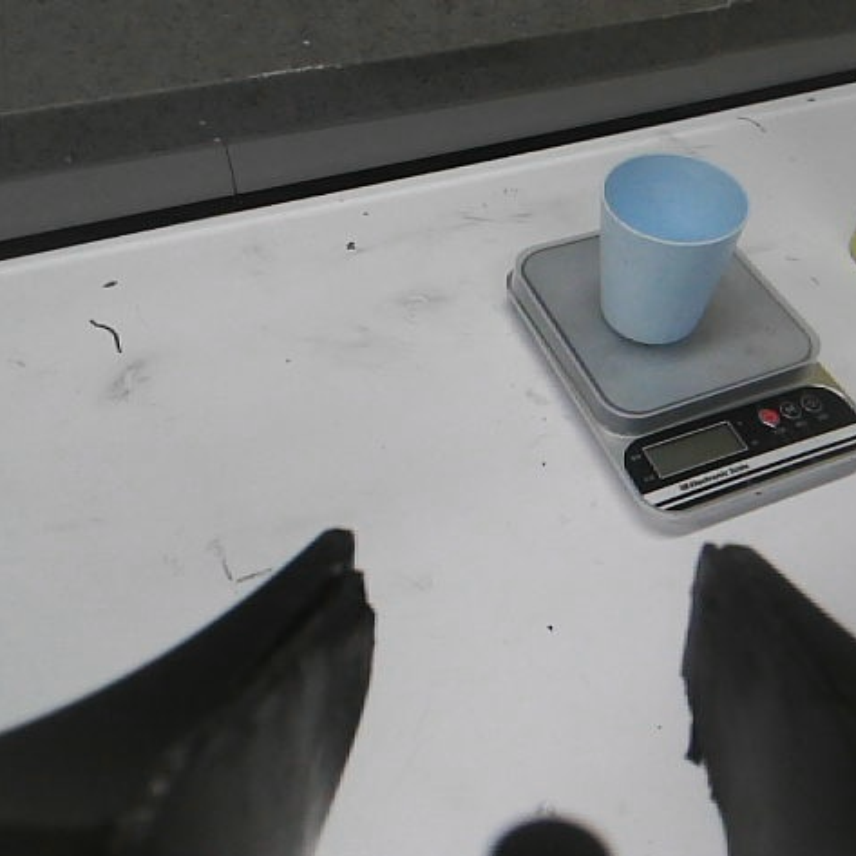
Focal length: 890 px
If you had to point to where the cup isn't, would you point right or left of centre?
left
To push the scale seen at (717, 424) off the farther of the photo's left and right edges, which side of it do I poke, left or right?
right
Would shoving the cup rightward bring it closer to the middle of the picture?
no
